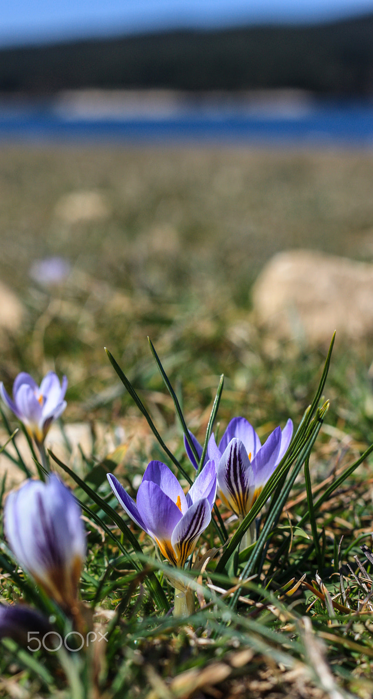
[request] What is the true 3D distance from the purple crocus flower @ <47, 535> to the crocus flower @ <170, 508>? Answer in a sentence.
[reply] Taking depth into account, the purple crocus flower @ <47, 535> and the crocus flower @ <170, 508> are 5 cm apart.
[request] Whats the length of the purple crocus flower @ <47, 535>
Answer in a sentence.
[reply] Physically, the purple crocus flower @ <47, 535> is about 4 cm in length.
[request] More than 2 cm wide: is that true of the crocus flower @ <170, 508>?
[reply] yes
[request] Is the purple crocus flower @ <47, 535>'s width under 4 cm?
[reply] yes
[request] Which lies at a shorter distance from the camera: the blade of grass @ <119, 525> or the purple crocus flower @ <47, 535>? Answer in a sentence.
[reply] Between the blade of grass @ <119, 525> and the purple crocus flower @ <47, 535>, the lens is nearest to the purple crocus flower.
